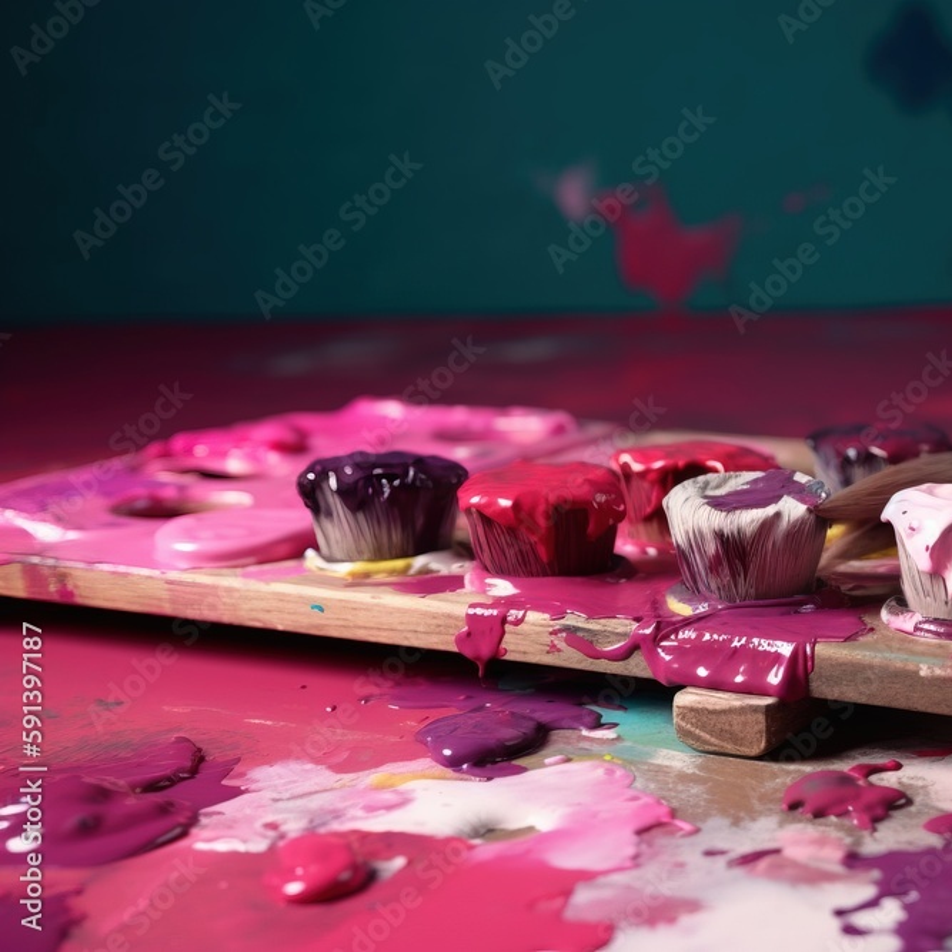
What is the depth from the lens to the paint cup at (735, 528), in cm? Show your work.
Edges: (668, 529), (827, 529)
Physical span parallel to the image plane ~ 3.2 cm
Apparent span = 827 - 668 = 159 px
Focal length ~ 3420 px
Distance = focal length * physical span / apparent span = 3420 * 3.2 / 159 = 68.8 cm
